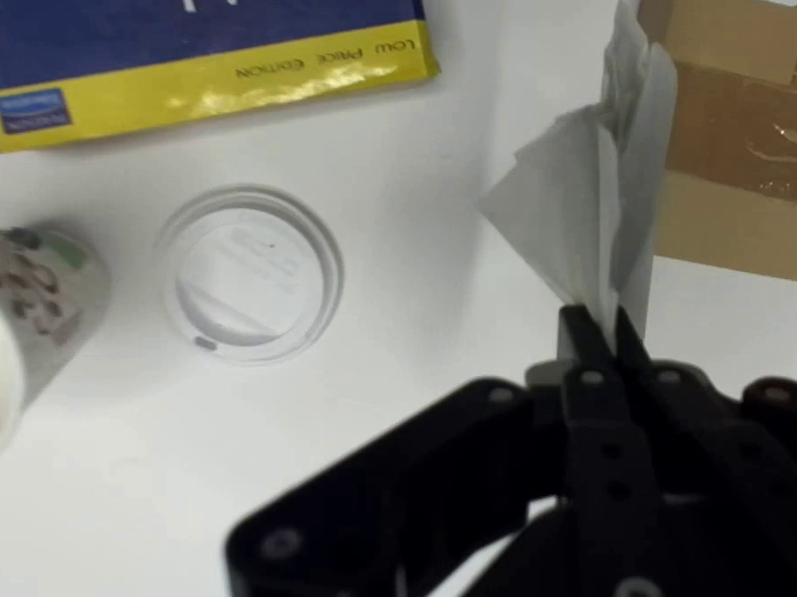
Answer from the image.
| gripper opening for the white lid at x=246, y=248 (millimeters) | 83 |
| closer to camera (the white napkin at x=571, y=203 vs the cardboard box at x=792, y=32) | white napkin |
